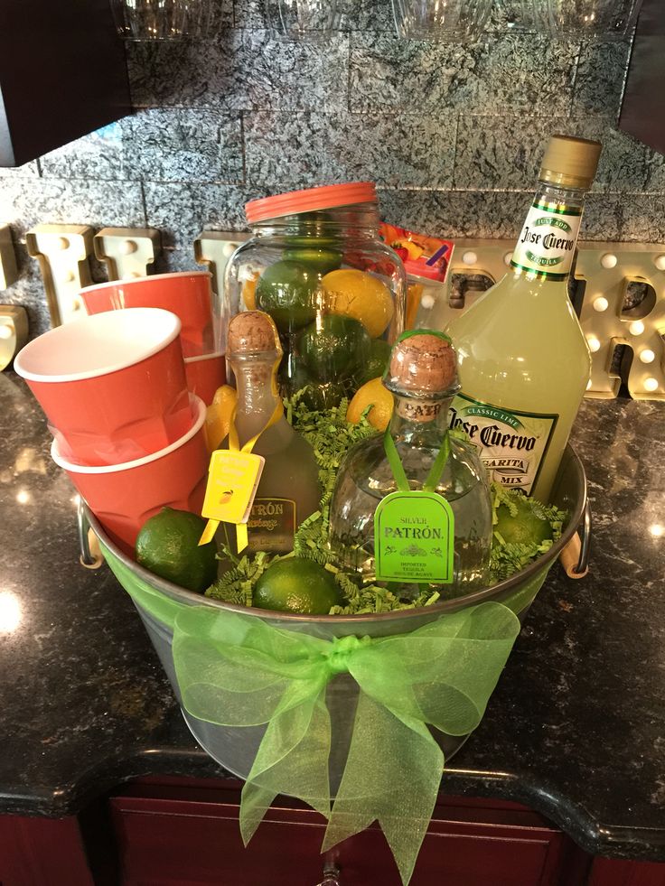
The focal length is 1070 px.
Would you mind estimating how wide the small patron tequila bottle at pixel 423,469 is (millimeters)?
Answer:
around 98 millimeters
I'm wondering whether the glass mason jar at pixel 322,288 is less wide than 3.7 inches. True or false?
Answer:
false
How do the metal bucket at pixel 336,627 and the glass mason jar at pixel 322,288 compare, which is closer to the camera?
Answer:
the metal bucket
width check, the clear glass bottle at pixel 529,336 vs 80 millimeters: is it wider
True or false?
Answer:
true
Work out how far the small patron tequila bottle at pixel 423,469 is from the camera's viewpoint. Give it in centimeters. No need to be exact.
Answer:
around 70 centimeters
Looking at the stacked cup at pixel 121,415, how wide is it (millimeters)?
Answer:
around 98 millimeters
